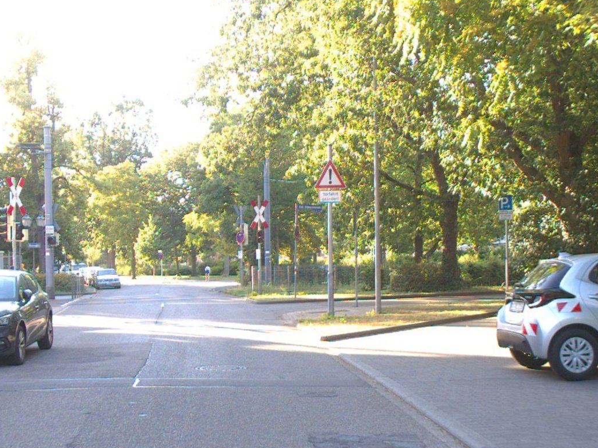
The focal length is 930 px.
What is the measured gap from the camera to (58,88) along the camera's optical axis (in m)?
62.1

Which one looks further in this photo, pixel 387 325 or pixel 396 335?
pixel 387 325

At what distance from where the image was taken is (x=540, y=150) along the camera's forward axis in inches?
1045

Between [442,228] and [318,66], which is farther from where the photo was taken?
[442,228]

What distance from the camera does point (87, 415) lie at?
9436mm

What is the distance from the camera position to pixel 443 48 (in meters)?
18.1

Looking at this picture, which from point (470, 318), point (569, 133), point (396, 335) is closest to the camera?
point (396, 335)

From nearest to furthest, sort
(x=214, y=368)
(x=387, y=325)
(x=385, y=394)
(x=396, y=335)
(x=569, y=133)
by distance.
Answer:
(x=385, y=394) < (x=214, y=368) < (x=396, y=335) < (x=387, y=325) < (x=569, y=133)

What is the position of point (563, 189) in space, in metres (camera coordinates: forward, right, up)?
(25.79, 7.18, 0.89)

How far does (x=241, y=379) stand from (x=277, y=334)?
819 centimetres

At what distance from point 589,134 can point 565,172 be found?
1.45 m

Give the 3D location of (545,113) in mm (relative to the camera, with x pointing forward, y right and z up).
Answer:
(24100, 6250, 2670)

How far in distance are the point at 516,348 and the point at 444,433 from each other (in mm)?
4636

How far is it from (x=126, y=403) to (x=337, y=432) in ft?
9.01

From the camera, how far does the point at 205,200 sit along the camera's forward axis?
5742 centimetres

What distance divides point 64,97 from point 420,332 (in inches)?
1900

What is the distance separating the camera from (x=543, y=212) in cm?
2602

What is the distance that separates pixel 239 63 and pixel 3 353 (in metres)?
16.0

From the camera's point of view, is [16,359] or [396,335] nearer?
[16,359]

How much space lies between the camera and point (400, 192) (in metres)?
44.3

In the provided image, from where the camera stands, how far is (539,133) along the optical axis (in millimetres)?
24604

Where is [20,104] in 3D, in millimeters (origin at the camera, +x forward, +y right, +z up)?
(58248, -17518, 7189)

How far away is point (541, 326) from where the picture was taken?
1157cm
